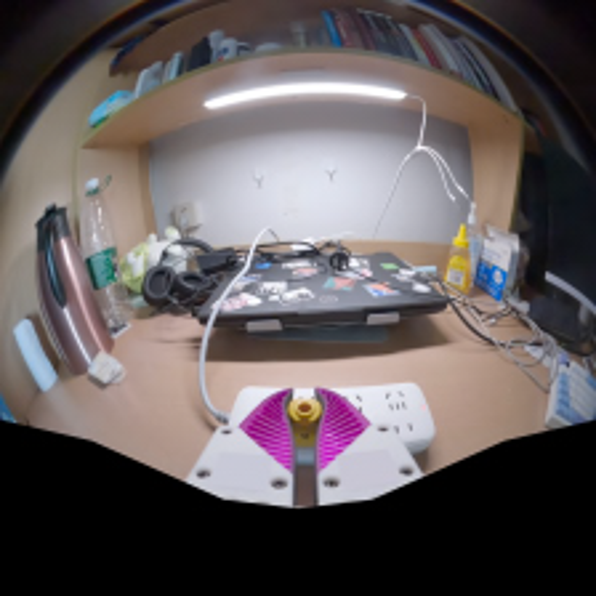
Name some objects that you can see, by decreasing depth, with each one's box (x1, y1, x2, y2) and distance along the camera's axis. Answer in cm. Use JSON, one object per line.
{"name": "black headphones", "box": [141, 239, 216, 309], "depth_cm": 42.9}
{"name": "clear plastic bottle", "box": [468, 202, 484, 285], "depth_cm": 40.9}
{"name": "yellow bottle", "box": [444, 224, 471, 293], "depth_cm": 39.1}
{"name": "black laptop", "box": [200, 253, 447, 333], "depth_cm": 33.1}

